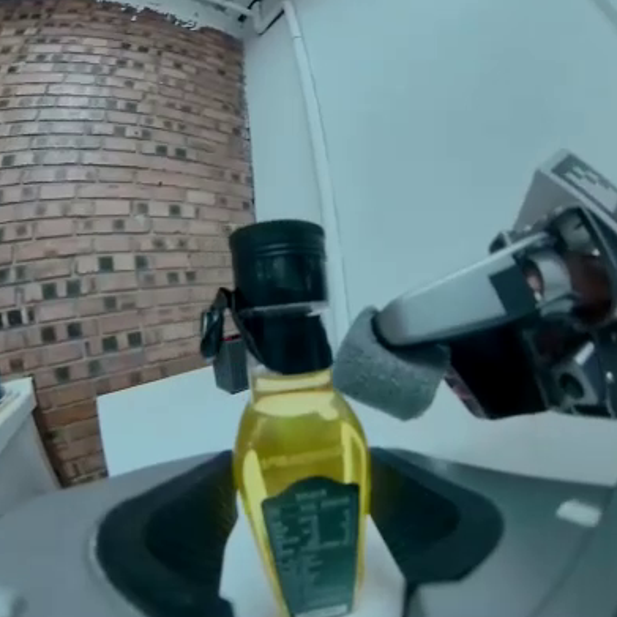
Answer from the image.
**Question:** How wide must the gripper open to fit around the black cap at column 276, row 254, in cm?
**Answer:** 3.0 cm.

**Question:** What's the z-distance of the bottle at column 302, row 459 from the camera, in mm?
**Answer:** 73 mm.

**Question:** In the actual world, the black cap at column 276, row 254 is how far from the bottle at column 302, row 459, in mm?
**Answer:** 66 mm.

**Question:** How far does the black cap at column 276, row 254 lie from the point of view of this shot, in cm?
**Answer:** 7.0 cm.

